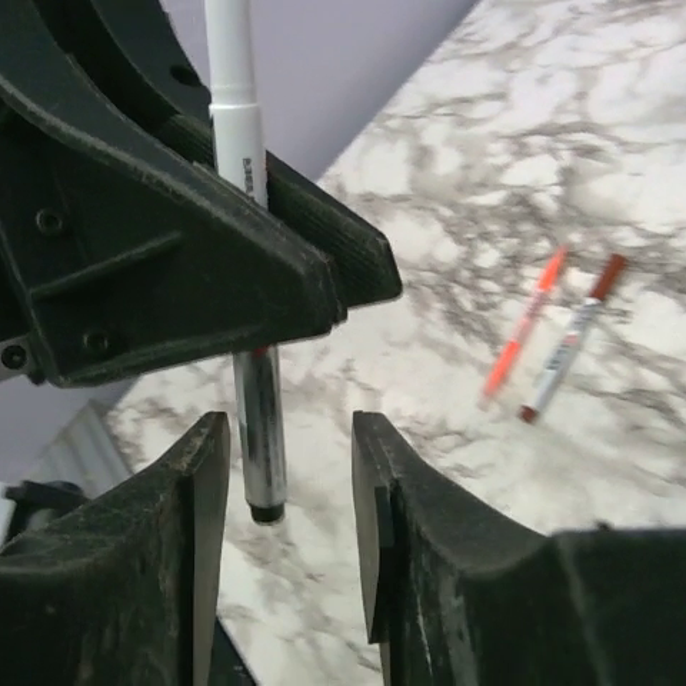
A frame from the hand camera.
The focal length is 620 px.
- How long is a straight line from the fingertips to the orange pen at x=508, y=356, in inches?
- Something like 13.2 inches.
